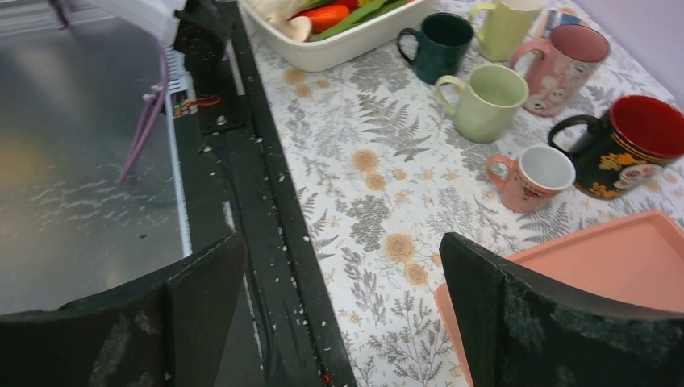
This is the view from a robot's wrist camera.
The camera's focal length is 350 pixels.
axial distance tip to the brownish-pink mug at 542,171 ... 244 millimetres
the brownish-pink mug at 542,171 left/right of gripper ... right
